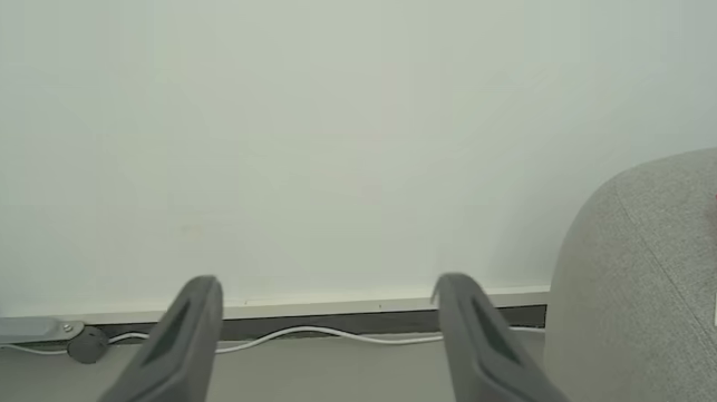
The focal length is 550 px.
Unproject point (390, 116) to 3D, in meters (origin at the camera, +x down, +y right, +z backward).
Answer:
(-0.093, 0.035, -0.623)

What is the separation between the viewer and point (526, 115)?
2.015 ft

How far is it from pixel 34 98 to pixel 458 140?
1.640ft

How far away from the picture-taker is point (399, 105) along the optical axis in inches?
24.31

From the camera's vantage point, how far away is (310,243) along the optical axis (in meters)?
0.711

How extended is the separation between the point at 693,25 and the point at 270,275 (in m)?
0.544

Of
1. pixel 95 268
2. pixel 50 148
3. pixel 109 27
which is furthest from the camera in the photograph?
pixel 95 268

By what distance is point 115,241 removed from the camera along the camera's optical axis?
72.8 centimetres

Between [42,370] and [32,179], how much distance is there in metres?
0.303

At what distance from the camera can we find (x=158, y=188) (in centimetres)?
68.4

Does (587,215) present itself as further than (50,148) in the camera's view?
No

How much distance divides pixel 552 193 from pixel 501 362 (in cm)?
60.3

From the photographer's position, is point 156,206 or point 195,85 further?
point 156,206

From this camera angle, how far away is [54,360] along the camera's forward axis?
0.790 m

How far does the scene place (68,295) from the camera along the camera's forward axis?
777 millimetres

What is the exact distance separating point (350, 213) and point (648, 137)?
334 mm

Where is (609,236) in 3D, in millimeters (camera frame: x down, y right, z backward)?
(27, 184, -421)

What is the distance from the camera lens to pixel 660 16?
558 mm

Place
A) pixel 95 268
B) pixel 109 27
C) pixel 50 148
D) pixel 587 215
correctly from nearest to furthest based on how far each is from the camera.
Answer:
pixel 587 215, pixel 109 27, pixel 50 148, pixel 95 268

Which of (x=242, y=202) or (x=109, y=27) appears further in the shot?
(x=242, y=202)

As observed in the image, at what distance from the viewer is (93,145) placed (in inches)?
25.98

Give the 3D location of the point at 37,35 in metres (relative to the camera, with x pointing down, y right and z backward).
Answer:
(-0.187, -0.358, -0.597)

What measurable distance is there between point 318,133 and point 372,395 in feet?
1.064
